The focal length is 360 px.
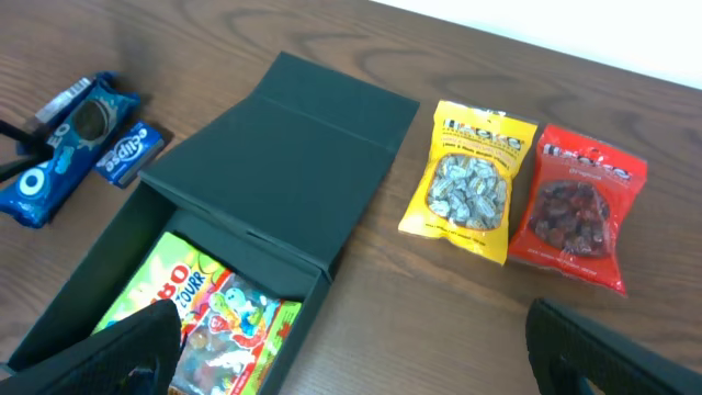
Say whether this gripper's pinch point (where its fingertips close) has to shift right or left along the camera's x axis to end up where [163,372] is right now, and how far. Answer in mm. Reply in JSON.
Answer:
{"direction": "left", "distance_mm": 47}

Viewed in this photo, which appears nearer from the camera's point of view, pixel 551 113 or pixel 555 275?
pixel 555 275

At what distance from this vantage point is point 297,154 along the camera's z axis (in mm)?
389

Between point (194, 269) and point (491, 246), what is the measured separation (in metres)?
0.30

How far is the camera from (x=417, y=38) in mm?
483

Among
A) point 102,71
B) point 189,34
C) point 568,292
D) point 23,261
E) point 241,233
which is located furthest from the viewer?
point 189,34

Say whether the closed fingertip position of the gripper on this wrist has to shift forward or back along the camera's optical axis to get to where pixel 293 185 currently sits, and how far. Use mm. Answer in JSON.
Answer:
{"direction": "forward", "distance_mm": 259}

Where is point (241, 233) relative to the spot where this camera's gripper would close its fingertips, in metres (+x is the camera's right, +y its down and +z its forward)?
(-0.098, 0.000, 0.235)

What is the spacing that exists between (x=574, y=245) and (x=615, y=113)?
203mm

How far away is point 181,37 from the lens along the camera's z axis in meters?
0.49

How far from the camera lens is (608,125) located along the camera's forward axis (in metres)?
0.43

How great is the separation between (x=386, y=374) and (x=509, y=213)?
214 millimetres

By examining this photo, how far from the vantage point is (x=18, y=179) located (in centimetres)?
38.1

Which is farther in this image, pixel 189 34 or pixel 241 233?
pixel 189 34

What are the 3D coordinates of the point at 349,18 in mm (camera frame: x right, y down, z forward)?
(2, -250, 499)

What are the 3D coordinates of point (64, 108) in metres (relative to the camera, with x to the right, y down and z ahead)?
(-0.345, -0.107, 0.428)

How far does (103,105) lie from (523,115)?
501mm

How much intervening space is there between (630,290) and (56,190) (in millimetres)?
623

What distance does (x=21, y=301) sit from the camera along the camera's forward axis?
373 millimetres

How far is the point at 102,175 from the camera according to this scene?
0.40m

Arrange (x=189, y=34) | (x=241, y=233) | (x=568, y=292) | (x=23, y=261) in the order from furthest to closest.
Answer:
(x=189, y=34), (x=23, y=261), (x=568, y=292), (x=241, y=233)

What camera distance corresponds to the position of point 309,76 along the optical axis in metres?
0.46

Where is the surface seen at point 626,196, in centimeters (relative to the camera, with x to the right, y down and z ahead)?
(29.2, 0.1, 36.9)

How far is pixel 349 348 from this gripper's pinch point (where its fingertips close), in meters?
0.28

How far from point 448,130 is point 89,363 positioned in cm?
39.2

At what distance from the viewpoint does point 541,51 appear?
18.59 inches

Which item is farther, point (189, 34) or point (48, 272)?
point (189, 34)
